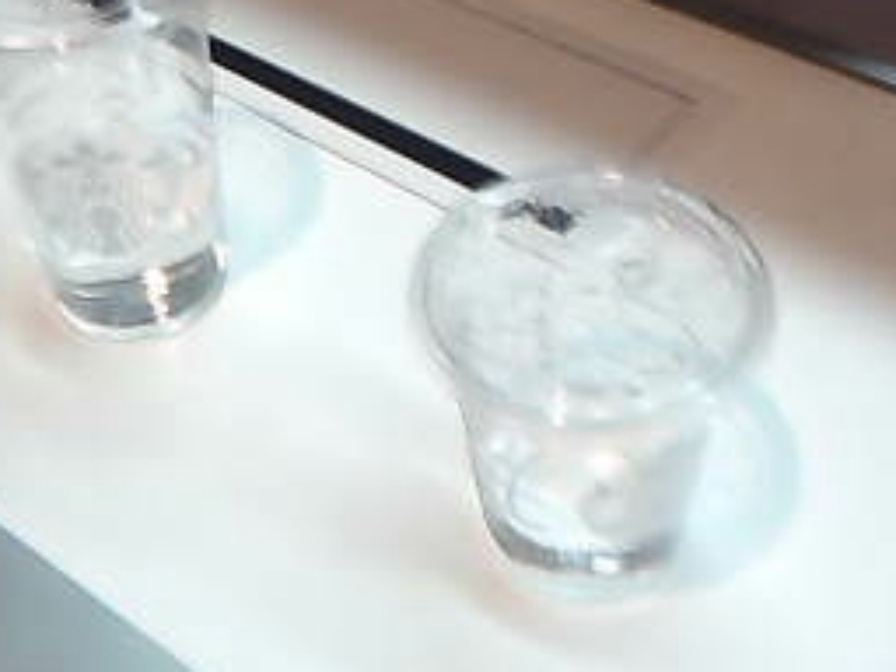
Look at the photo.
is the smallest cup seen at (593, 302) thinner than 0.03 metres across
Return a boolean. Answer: false
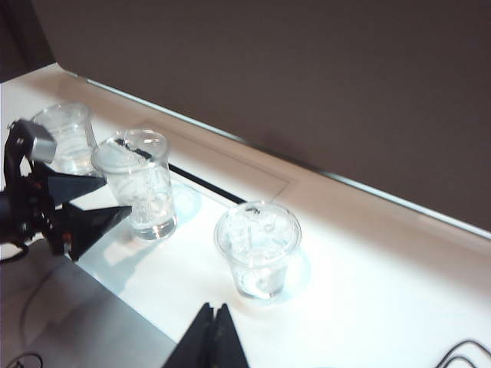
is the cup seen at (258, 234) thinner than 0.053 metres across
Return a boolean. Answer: false
